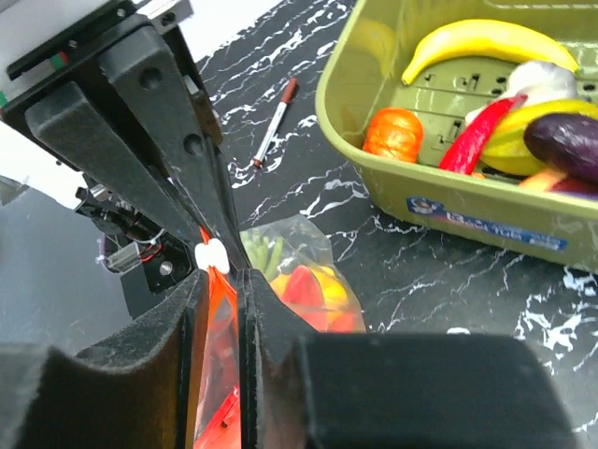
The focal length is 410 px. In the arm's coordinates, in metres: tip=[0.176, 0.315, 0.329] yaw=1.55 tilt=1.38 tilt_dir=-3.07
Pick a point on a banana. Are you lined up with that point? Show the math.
Banana: pixel (498, 39)
Where the gripper would land if lowered straight down: (362, 376)
Offset right in the picture ≈ 0.198 m
Offset up in the picture ≈ 0.311 m
Picture right, in the arm's axes = (cos(yaw), sin(yaw)) = (cos(1.55), sin(1.55)) = (0.021, 1.000)
Picture up, in the arm's axes = (-sin(yaw), cos(yaw)) = (-1.000, 0.021)
Move = offset right · picture right + offset up · picture up = 0.198 · (0.021, 1.000) + 0.311 · (-1.000, 0.021) = (-0.307, 0.205) m
Goal = tip + move = (0.176, 0.315) + (-0.307, 0.205) = (-0.131, 0.520) m
Distance to move = √((-0.307)² + 0.205²) = 0.369 m
Lined up (within 0.02 m)? 0.369 ≥ 0.02, so no
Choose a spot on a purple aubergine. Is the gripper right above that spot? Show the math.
Purple aubergine: pixel (583, 145)
Where the gripper would land if lowered straight down: (362, 376)
Offset right in the picture ≈ 0.203 m
Offset up in the picture ≈ 0.138 m
Picture right, in the arm's axes = (cos(yaw), sin(yaw)) = (cos(1.55), sin(1.55)) = (0.021, 1.000)
Picture up, in the arm's axes = (-sin(yaw), cos(yaw)) = (-1.000, 0.021)
Move = offset right · picture right + offset up · picture up = 0.203 · (0.021, 1.000) + 0.138 · (-1.000, 0.021) = (-0.134, 0.206) m
Goal = tip + move = (0.176, 0.315) + (-0.134, 0.206) = (0.042, 0.521) m
Distance to move = √((-0.134)² + 0.206²) = 0.246 m
Lined up (within 0.02 m)? 0.246 ≥ 0.02, so no
